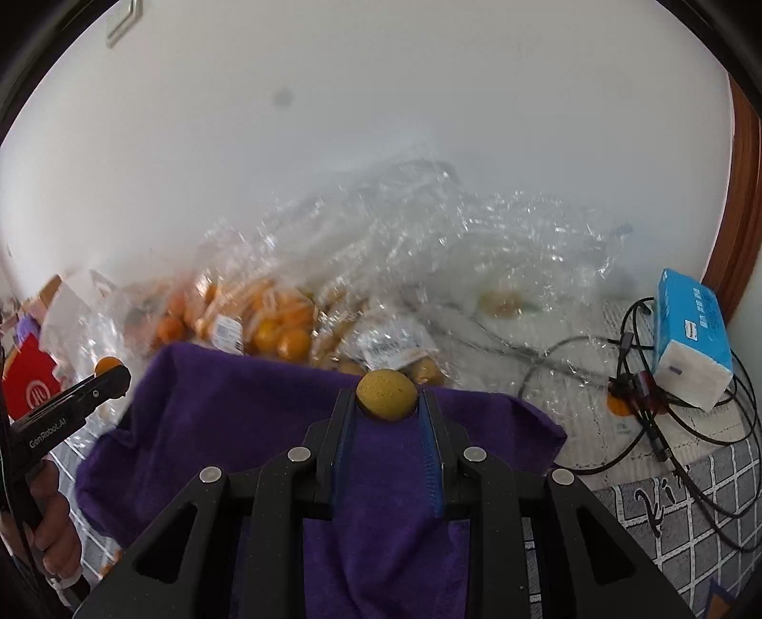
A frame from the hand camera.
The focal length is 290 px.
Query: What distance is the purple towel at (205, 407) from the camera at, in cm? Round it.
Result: 23
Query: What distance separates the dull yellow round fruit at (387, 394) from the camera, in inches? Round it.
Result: 4
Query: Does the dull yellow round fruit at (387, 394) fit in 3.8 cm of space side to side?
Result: Yes
